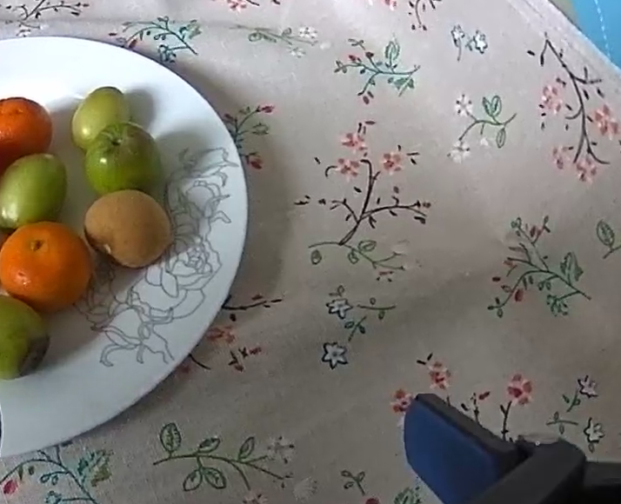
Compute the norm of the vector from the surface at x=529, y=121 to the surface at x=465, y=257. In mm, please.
62mm

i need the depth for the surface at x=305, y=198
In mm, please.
271mm

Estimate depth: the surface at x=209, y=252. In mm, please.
234mm

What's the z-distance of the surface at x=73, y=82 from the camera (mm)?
278mm

